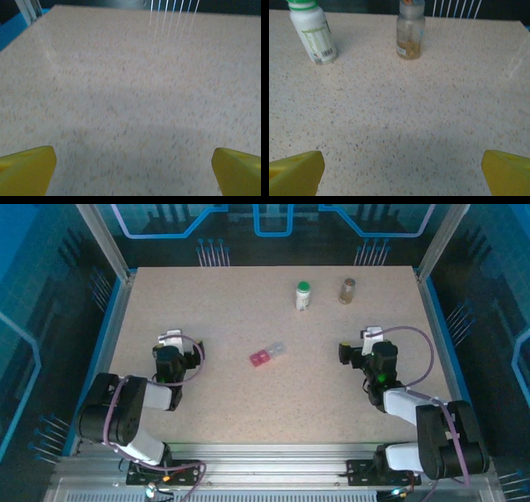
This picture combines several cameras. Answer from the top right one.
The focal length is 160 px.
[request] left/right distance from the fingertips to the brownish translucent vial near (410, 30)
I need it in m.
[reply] About 0.016 m to the right.
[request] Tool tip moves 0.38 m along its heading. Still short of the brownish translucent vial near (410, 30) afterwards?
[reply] no
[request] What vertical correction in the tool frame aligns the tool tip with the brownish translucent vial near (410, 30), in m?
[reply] Offset is 0.058 m up.
